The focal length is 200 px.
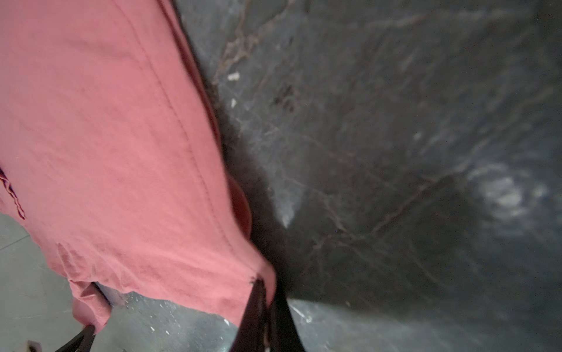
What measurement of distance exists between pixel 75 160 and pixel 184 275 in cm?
10.3

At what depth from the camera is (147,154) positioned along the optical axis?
8.8cm

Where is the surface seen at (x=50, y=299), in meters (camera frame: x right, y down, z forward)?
(-0.632, 0.335, 0.568)

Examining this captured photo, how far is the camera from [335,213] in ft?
0.208

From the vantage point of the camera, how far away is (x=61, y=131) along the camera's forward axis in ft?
0.403

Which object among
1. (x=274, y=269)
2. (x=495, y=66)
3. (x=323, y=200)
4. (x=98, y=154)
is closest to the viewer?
(x=495, y=66)

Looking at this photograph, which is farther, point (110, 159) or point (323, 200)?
point (110, 159)

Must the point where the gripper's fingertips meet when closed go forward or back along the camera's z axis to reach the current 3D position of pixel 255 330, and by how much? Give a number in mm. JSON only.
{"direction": "back", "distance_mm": 31}

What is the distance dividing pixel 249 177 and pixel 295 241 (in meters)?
0.030

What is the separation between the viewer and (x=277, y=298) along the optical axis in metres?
0.078

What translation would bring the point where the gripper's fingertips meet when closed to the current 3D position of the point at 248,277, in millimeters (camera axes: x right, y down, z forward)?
(-8, -5, 1)

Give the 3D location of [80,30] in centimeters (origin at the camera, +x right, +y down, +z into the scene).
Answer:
(-7.3, -5.3, 7.6)

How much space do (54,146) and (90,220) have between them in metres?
0.066

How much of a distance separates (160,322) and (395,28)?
12.17 inches

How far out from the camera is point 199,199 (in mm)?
87

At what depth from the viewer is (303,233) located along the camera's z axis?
0.073 meters

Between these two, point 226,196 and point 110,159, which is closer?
point 226,196

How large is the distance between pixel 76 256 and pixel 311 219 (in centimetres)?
35.9

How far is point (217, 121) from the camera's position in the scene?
7.0 centimetres

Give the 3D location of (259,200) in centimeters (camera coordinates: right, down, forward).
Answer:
(-0.4, 0.9, 7.7)

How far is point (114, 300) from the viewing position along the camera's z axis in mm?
319

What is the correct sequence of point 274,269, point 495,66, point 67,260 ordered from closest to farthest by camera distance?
point 495,66, point 274,269, point 67,260

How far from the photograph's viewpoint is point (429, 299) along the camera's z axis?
6.1 cm

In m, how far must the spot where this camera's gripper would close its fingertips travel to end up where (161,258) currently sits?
0.080

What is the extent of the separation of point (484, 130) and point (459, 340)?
0.063 m

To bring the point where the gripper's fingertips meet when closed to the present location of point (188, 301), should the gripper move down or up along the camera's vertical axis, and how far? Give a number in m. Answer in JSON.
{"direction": "down", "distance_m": 0.032}
